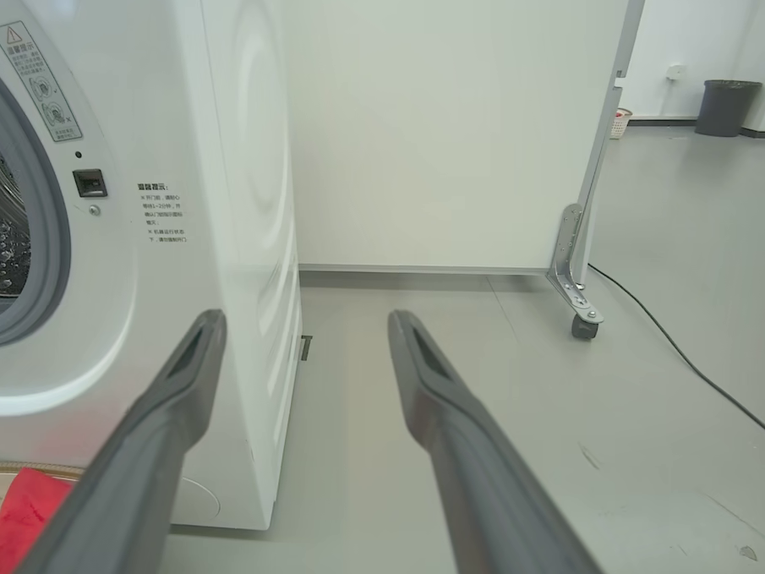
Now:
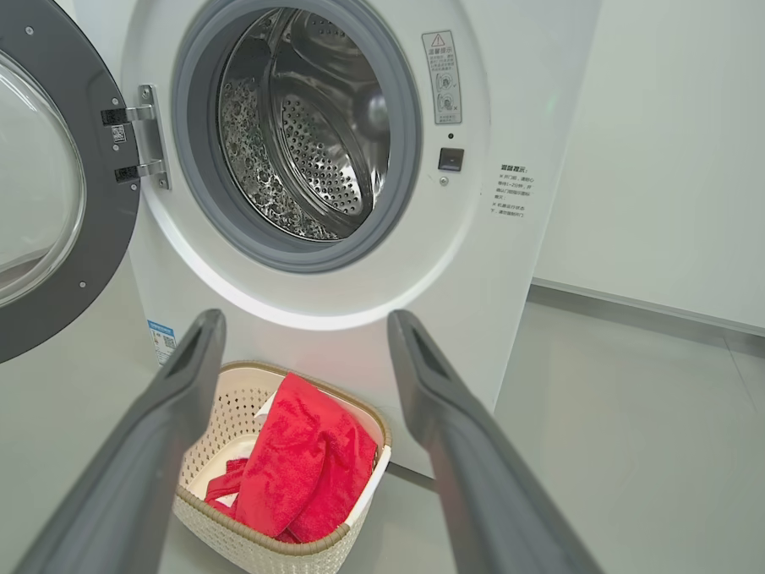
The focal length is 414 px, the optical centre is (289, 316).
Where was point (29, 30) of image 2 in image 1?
out of view
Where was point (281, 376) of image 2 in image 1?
[12, 475]
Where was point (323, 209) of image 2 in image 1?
hidden
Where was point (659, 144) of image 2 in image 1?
[389, 121]
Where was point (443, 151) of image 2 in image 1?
[77, 175]
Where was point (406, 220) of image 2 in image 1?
[76, 263]
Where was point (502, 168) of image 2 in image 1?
[140, 188]
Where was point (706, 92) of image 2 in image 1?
[415, 66]
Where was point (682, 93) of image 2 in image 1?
[396, 69]
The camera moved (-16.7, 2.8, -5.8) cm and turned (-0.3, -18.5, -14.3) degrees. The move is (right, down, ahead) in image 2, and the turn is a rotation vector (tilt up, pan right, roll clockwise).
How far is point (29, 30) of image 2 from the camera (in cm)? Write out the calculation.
Match in image 1: out of view, so can't triangulate
Depth by eye ≈ 40.5 cm
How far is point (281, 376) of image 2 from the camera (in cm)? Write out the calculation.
Match in image 1: (12, 475)
Lens distortion: small
With the camera's turn undone = (12, 475) rotated by (0.3, 18.5, 14.3) degrees = (151, 402)
Shift in x = 151 - 281 = -130 px
Pixels from centre = 151 - 289 = -138 px
Depth = (focal length * move right - pixels from centre * move ahead) / shift = (414 * (-16.7) - (-138) * (-5.8)) / (-130) = (-6913.8 - 800.4) / (-130) = -7714.2 / (-130) = 59.3 cm
